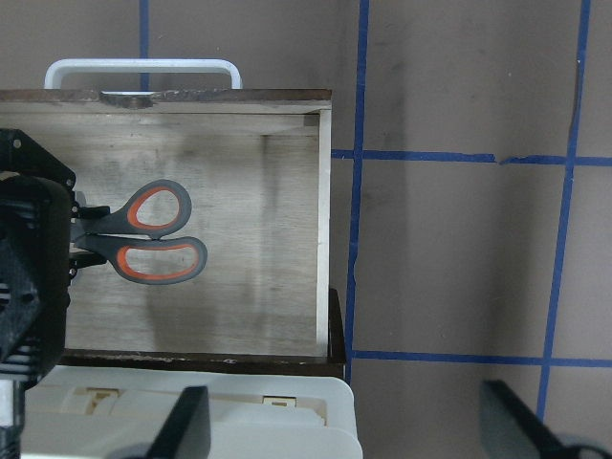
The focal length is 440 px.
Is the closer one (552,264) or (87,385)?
(87,385)

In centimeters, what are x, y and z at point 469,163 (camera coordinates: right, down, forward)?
(18.1, -7.5, 49.5)

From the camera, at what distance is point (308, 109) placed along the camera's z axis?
0.351 meters

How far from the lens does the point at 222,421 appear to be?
0.868ft

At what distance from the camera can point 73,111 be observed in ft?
1.161

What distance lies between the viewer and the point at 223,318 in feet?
1.319

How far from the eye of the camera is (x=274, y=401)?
29.0cm

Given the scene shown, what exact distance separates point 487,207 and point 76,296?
17.10 inches

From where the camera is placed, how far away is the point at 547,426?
1.775 ft

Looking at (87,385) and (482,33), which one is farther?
(482,33)

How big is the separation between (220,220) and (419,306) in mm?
262

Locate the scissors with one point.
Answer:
(163, 242)

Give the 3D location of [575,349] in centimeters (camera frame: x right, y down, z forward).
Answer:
(31.7, 14.0, 52.4)

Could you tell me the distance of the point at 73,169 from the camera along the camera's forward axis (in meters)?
0.404

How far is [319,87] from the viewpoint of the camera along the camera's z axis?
488 mm

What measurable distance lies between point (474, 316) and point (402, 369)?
106 millimetres

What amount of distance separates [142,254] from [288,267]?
5.25 inches
